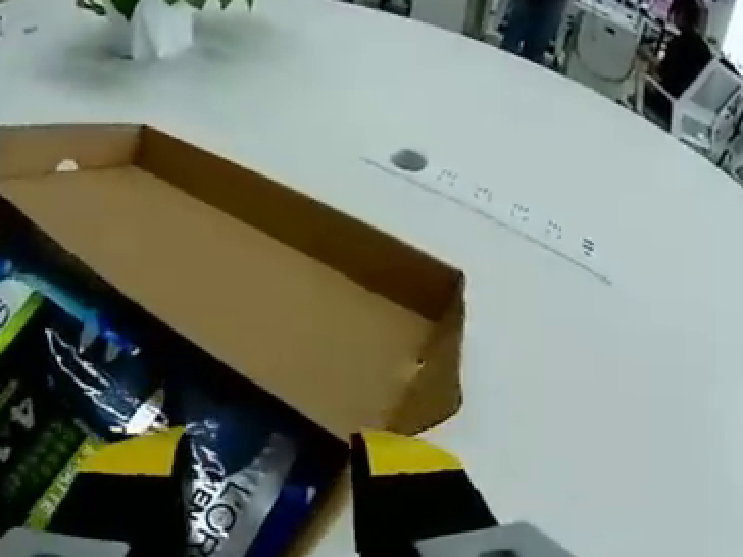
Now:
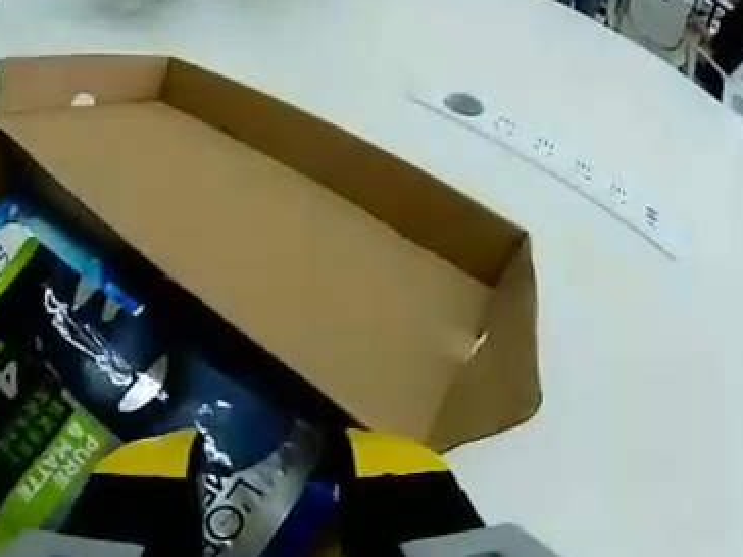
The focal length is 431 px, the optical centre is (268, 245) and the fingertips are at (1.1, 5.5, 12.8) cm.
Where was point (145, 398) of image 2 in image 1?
[147, 422]
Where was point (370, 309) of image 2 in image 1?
[328, 343]
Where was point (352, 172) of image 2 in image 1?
[308, 229]
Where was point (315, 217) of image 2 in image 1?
[278, 269]
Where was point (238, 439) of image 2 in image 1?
[228, 449]
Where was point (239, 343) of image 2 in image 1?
[226, 374]
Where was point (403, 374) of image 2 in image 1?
[357, 392]
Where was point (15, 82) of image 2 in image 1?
[7, 149]
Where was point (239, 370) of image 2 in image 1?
[228, 396]
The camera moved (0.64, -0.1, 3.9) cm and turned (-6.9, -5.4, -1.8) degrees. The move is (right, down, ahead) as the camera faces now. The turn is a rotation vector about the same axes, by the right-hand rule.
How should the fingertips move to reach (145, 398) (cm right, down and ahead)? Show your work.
Match in image 1: (147, 422)
Lens distortion: too large to triangulate
Estimated depth: about 14.1 cm
Right of the camera: about -4.3 cm
Down from the camera: about 5.4 cm
Offset = (right, down, depth) - fingertips = (-4.3, 5.4, 14.1) - (1.1, 5.5, 12.8) = (-5.4, -0.1, 1.3) cm
Between the fingers? no
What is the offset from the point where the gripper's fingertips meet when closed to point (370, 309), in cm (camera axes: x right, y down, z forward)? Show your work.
Match in image 1: (328, 343)
Lens distortion: too large to triangulate
Estimated depth: about 17.0 cm
Right of the camera = (x - centre x) * depth / focal length = (370 - 268) * 17.0 / 431 = 4.0 cm
Down from the camera = (y - centre y) * depth / focal length = (309 - 245) * 17.0 / 431 = 2.5 cm
Offset = (right, down, depth) - fingertips = (4.0, 2.5, 17.0) - (1.1, 5.5, 12.8) = (2.9, -3.0, 4.2) cm
Between the fingers? no
